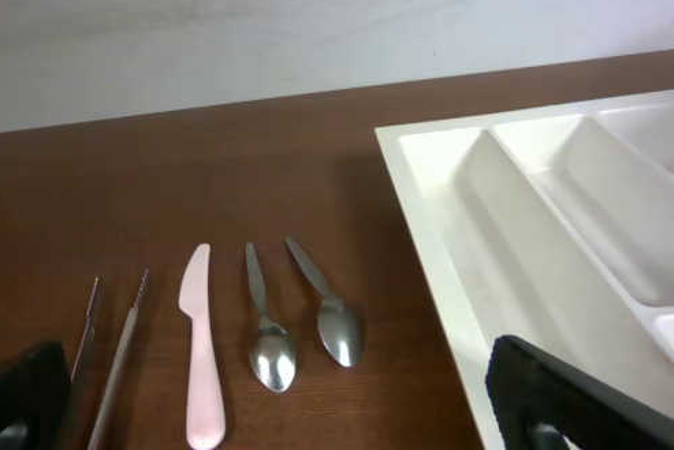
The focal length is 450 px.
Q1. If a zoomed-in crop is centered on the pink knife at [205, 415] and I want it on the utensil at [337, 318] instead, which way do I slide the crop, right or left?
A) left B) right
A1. B

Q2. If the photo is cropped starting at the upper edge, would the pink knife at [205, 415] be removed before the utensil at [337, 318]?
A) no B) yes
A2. A

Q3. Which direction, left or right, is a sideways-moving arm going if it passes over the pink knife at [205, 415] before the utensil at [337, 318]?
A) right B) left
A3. A

